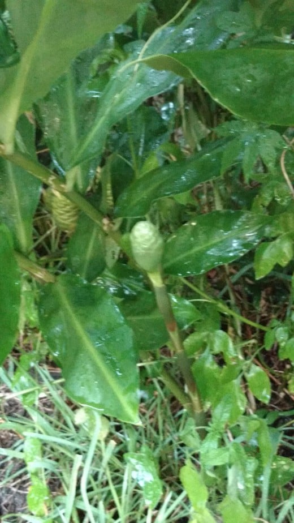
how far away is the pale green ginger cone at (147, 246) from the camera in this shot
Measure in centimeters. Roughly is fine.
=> about 89 cm
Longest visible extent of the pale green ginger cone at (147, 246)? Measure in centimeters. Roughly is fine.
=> about 7 cm
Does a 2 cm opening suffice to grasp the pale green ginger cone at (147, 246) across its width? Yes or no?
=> no
